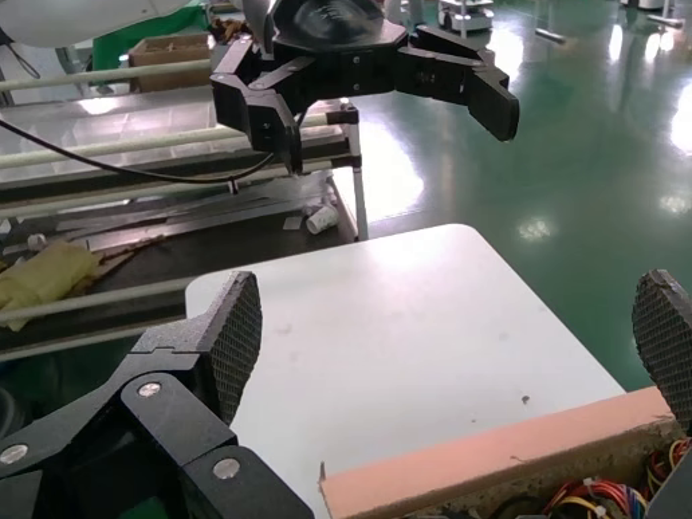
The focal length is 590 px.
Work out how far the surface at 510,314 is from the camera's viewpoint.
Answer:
Depth: 95.3cm.
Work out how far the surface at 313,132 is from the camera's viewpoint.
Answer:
Depth: 141.5cm.
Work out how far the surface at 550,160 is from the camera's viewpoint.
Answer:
Depth: 308.2cm.
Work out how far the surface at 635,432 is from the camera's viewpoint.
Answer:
Depth: 41.3cm.
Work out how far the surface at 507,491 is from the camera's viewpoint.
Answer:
Depth: 39.8cm.
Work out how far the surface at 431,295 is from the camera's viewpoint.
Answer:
Depth: 101.3cm.
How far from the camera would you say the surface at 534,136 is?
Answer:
I'd say 336.7cm.
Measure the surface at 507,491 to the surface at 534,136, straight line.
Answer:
Looks like 326.1cm.
